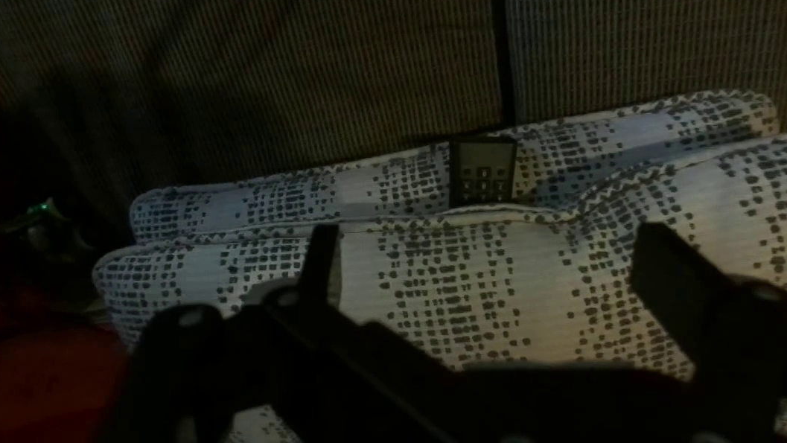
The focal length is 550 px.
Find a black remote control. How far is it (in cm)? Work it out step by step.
Pixel: (482, 170)
Opposite edges: (449, 171), (514, 171)
Span in pixels = 514 - 449 = 65 px
Actual span ≈ 4.9 cm
Depth = focal length × actual span / span in pixels = 550 × 4.9 / 65 = 41.5 cm
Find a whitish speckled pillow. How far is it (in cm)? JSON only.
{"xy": [444, 295], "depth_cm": 35.1}
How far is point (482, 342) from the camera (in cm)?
34.8
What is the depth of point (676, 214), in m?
0.331
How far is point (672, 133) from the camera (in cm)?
40.8
